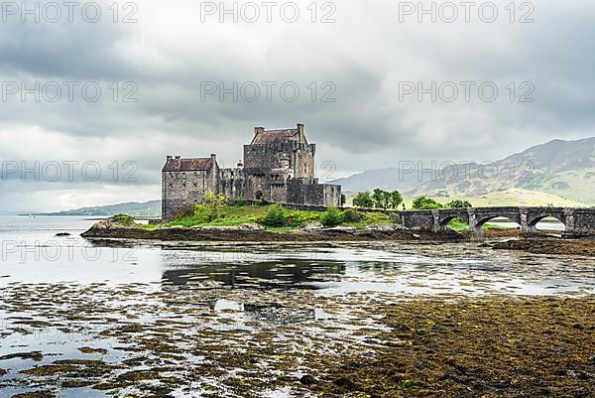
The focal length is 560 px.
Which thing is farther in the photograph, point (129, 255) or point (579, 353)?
point (129, 255)

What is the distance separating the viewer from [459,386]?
34.1 ft

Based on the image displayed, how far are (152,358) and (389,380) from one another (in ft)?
17.6

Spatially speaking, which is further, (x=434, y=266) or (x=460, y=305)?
(x=434, y=266)

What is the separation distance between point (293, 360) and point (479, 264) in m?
29.6

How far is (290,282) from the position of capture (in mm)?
27375

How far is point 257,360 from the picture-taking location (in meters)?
12.4

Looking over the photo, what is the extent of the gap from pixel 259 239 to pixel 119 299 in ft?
150

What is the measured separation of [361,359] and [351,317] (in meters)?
5.67

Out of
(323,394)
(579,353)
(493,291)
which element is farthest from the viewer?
(493,291)

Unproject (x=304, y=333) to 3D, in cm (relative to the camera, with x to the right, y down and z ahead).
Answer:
(20, 369, 1538)

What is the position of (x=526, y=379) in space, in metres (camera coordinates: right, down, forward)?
(4.38, 3.46, 10.75)

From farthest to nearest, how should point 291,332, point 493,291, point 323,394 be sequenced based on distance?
point 493,291
point 291,332
point 323,394

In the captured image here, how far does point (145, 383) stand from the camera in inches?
423

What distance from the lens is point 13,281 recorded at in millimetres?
28109

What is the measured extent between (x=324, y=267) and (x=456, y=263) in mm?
10648

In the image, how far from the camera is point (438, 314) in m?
18.5

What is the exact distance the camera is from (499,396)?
9.70m

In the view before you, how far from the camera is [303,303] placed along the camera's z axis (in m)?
21.0

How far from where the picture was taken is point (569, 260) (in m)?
42.3

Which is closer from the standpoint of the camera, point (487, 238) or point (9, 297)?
point (9, 297)

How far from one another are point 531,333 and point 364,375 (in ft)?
20.7

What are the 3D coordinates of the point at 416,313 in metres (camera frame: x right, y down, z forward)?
(3.95, 3.80, 18.70)
